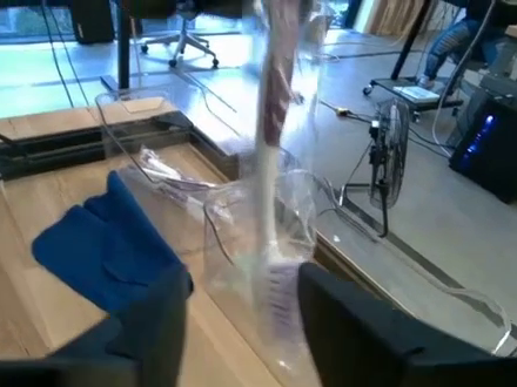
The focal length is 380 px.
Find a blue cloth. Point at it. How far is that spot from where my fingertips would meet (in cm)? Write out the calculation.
Where the fingertips would meet: pixel (249, 275), depth ≈ 10.9 cm
Blue cloth: pixel (103, 250), depth ≈ 44.6 cm
Forward = object depth − fingertip depth = 44.6 − 10.9 = 33.7 cm
Right of the fingertips ≈ -13.7 cm
Down from the fingertips ≈ 2.8 cm
Distance = √(forward² + right² + down²) = √(33.7² + (-13.7)² + 2.8²) = 36.5 cm
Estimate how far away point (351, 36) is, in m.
5.061
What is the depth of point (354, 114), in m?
3.055
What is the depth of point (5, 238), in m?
0.442
